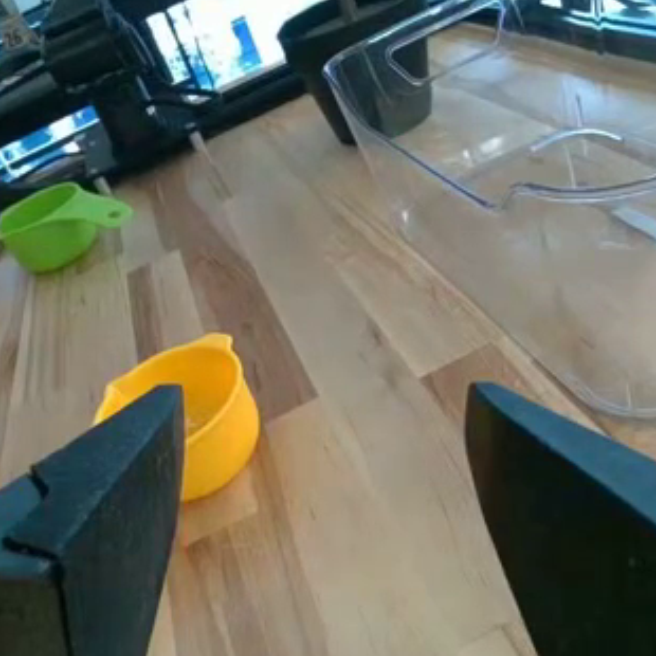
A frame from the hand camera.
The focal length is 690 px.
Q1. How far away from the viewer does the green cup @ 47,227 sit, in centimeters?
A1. Looking through the camera, the green cup @ 47,227 is about 55.0 cm away.

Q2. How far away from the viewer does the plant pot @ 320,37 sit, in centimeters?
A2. Looking through the camera, the plant pot @ 320,37 is about 49.9 cm away.

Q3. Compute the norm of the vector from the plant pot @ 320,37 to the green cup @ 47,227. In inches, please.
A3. A straight line from the plant pot @ 320,37 to the green cup @ 47,227 would be 10.2 in long.

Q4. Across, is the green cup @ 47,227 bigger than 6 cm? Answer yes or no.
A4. yes

